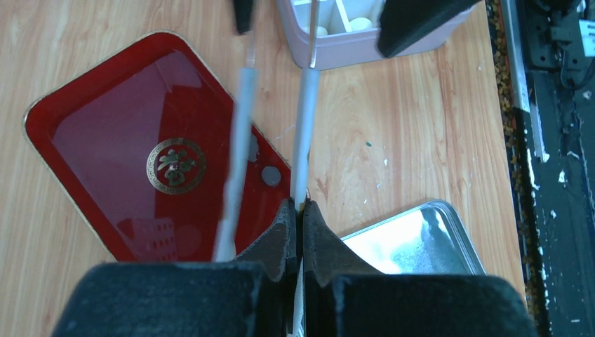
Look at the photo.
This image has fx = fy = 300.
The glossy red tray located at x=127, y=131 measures 0.168 metres across.
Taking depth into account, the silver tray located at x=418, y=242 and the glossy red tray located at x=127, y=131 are 0.304 metres apart.
